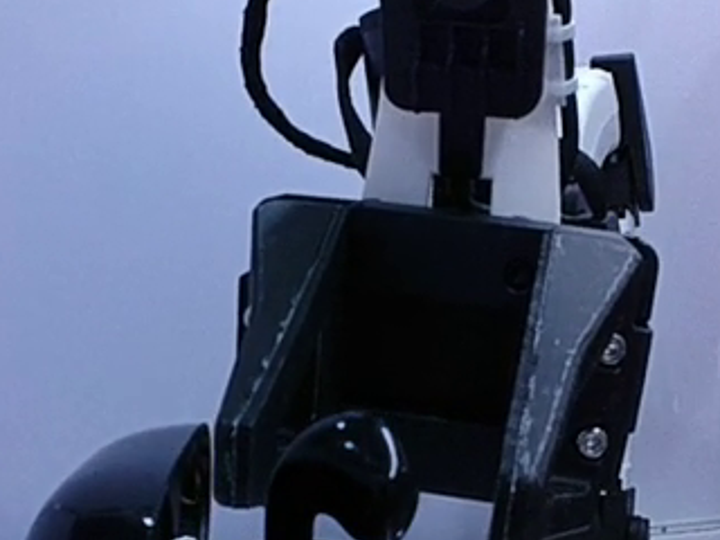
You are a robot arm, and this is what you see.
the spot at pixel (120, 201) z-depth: 29.9 inches.
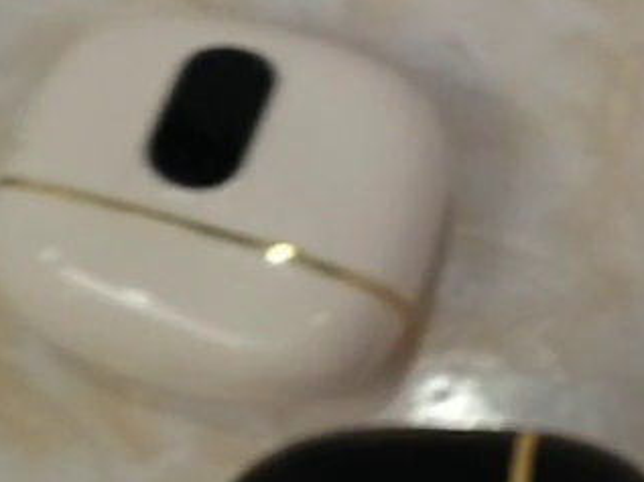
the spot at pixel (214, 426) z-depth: 5.1 inches.
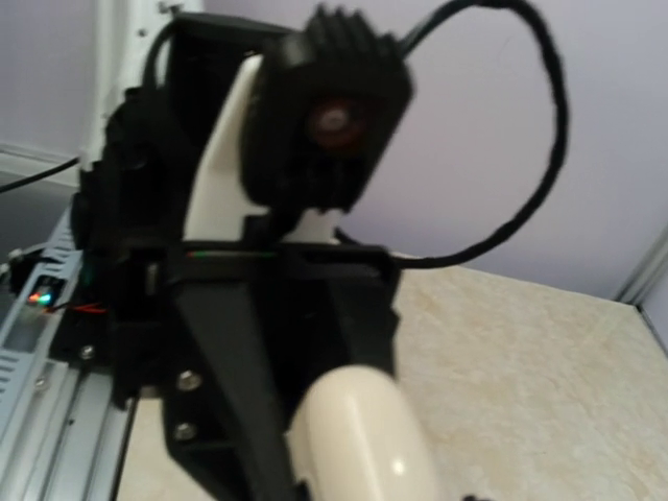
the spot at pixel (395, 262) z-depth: 7.6 inches.
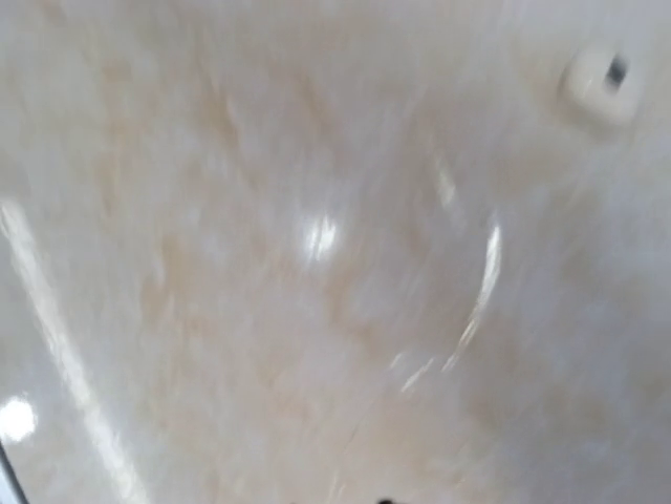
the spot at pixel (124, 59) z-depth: 11.5 inches.
